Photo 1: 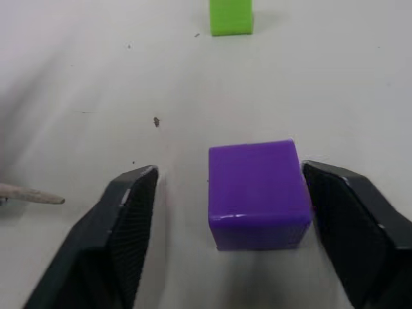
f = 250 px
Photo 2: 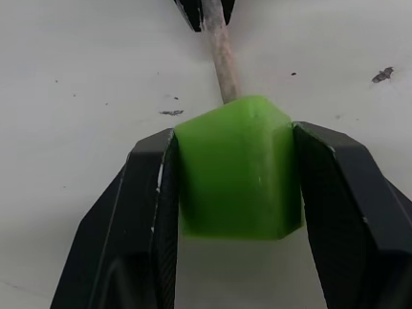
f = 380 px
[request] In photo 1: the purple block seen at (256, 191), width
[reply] 0.030 metres
